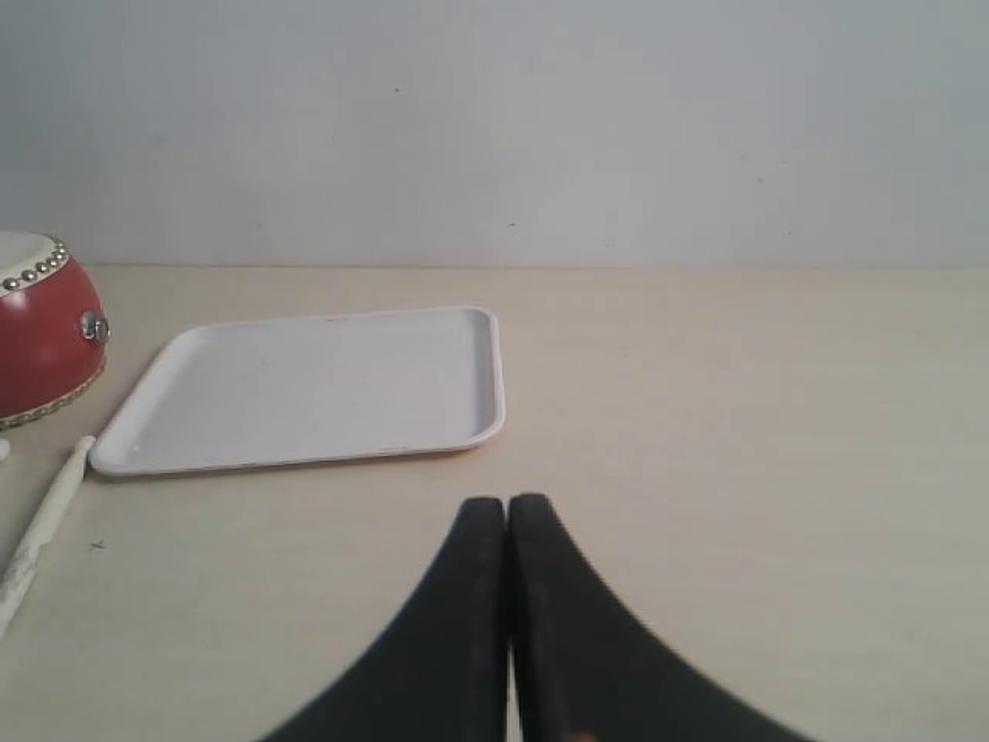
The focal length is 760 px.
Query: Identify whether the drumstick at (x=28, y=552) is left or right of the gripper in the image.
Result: left
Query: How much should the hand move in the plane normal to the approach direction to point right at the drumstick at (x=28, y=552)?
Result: left by 25.3 cm, down by 18.3 cm
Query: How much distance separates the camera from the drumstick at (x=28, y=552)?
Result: 42.2 cm
